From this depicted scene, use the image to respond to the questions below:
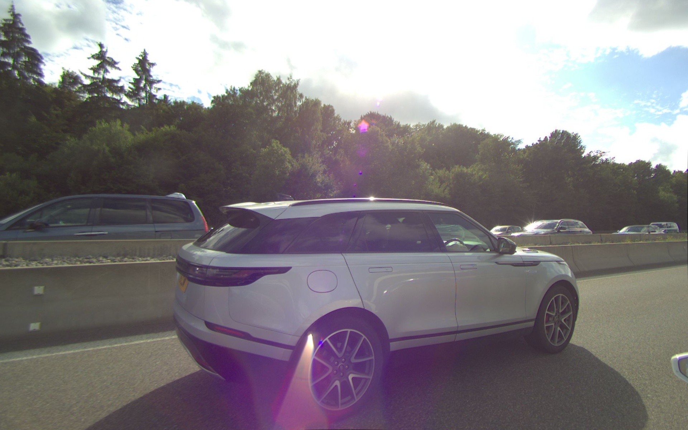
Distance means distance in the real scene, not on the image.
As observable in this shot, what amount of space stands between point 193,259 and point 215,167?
44.2 m

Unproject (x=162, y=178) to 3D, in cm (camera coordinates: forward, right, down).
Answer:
(4049, -2117, -430)

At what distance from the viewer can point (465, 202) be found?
47.9 metres

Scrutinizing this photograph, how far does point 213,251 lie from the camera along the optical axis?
2.28 meters

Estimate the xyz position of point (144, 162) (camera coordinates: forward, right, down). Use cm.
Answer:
(3715, -2128, -554)

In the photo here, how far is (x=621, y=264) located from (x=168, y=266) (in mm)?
14057

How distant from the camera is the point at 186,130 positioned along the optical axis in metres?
45.4

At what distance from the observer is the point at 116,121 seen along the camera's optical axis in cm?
3814

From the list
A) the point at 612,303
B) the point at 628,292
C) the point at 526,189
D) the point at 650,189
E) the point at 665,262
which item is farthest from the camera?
the point at 650,189

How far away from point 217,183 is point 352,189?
16.1m

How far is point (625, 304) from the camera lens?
6.36 meters

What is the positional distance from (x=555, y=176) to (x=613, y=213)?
25.2 metres

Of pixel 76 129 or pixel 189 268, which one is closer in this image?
pixel 189 268

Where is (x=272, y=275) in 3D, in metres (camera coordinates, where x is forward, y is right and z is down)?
(2.37, -0.50, 0.37)

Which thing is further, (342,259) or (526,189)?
(526,189)

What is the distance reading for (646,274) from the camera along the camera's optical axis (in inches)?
390

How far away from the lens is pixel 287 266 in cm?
248

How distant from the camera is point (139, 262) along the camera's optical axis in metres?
2.07

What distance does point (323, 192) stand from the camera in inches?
1523

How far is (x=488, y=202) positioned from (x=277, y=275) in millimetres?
51946

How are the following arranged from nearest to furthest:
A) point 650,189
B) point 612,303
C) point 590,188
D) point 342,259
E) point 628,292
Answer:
1. point 342,259
2. point 612,303
3. point 628,292
4. point 590,188
5. point 650,189

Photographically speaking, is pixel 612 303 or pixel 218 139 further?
pixel 218 139

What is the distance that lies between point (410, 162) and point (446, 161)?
3186 centimetres
